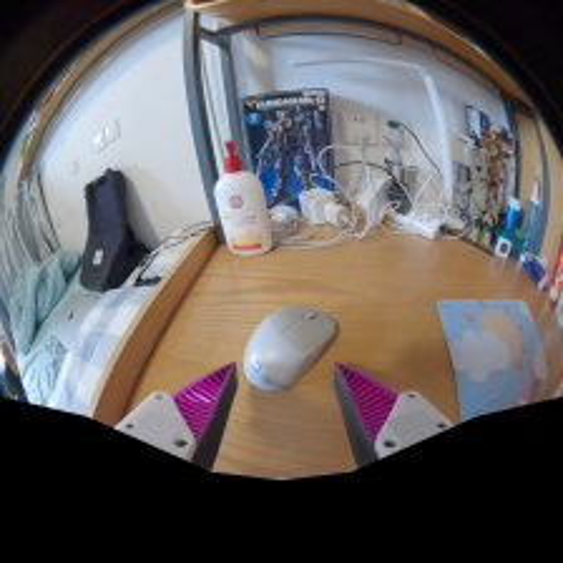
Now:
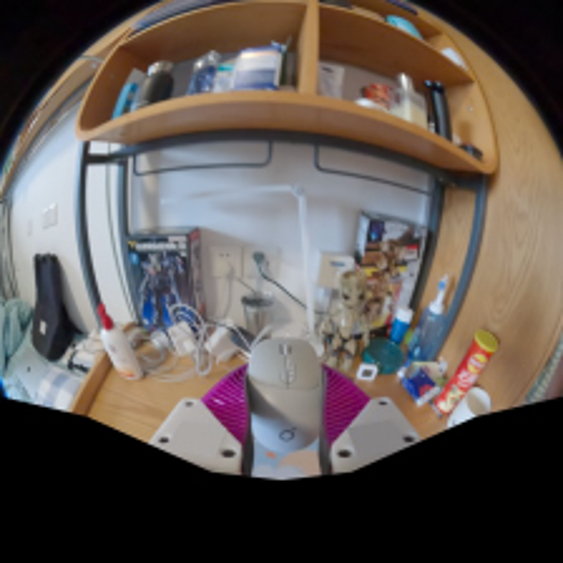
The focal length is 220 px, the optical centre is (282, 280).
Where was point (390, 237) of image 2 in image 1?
[494, 129]
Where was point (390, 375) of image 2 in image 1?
[516, 258]
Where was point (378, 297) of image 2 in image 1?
[494, 182]
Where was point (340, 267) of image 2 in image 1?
[465, 144]
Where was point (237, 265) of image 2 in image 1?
[372, 131]
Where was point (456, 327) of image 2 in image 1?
[548, 225]
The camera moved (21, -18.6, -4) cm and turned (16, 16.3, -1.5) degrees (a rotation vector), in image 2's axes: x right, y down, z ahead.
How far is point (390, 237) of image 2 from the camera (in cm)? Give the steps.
In image 1: (494, 129)
Lens distortion: too large to triangulate
Depth ≈ 49.0 cm
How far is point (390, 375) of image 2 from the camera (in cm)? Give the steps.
In image 1: (516, 258)
Lens distortion: too large to triangulate
Depth ≈ 48.7 cm
